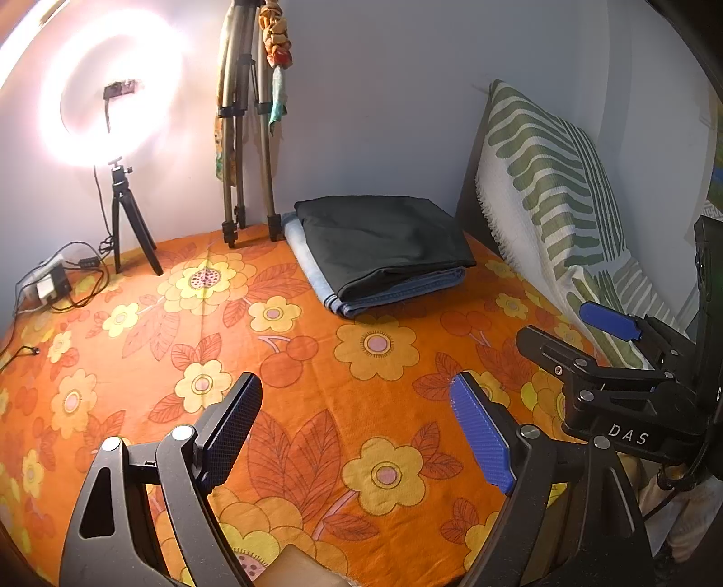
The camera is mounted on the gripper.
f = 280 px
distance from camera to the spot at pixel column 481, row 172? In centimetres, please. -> 58.0 cm.
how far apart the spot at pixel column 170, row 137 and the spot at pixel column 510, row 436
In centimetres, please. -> 59.2 cm.
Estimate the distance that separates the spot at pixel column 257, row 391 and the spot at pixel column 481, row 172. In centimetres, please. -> 68.2 cm.
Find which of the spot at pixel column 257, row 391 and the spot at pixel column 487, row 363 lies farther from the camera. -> The spot at pixel column 487, row 363.
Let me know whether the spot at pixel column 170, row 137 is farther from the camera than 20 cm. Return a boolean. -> True
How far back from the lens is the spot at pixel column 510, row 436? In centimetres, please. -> 6.8 cm.
